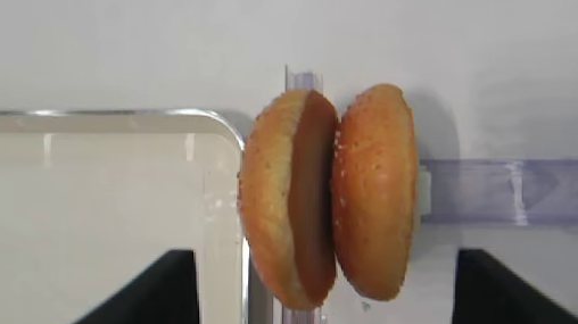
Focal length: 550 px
* **fingers closest to the tray at <76, 198> or the domed golden-brown speckled top bun at <283, 194>:** the domed golden-brown speckled top bun
